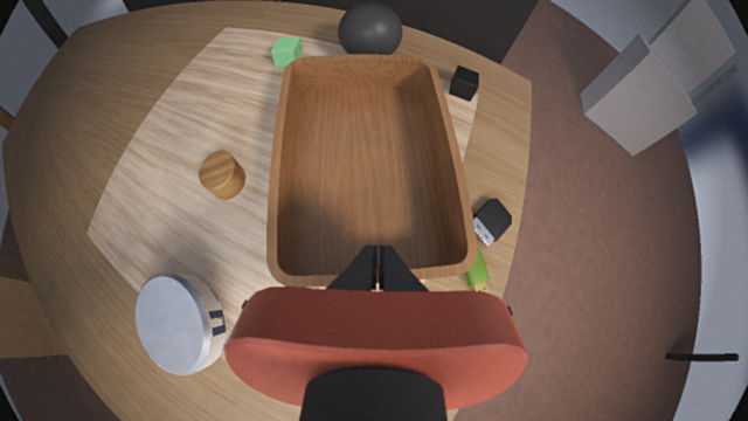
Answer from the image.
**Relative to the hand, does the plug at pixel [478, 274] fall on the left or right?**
Right, as far as I can tell.

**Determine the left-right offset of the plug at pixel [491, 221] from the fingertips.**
Something like 10.0 cm to the right.

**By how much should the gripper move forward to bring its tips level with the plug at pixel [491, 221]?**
Roughly 6.0 cm.

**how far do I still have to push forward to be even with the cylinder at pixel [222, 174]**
Looks like 4.6 cm.

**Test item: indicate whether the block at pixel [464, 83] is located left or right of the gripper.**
The answer is right.

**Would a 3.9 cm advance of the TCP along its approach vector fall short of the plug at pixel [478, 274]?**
No

